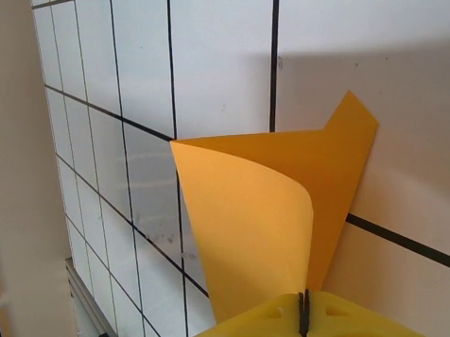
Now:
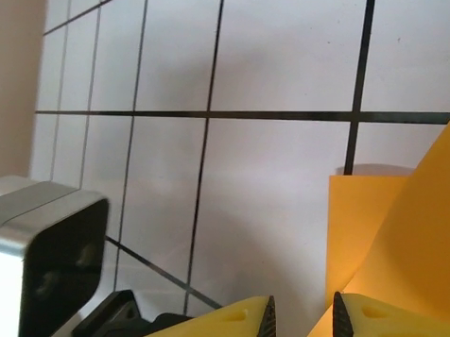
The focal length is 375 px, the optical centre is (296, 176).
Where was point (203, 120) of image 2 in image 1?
out of view
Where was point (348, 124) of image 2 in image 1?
out of view
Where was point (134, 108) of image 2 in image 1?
out of view
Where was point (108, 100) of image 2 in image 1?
out of view
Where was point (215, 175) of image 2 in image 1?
[180, 34]
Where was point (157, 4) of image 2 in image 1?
out of view
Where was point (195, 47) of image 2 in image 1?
out of view
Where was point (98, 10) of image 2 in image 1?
out of view
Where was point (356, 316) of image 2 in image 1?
on the gripper
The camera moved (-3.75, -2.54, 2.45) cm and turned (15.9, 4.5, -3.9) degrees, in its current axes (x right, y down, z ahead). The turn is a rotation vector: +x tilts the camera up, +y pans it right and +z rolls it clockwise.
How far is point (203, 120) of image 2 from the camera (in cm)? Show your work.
Same point in image 1: out of view, so can't triangulate
Depth ~ 21.2 cm
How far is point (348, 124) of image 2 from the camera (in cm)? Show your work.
Same point in image 1: out of view, so can't triangulate
Depth ~ 14.3 cm
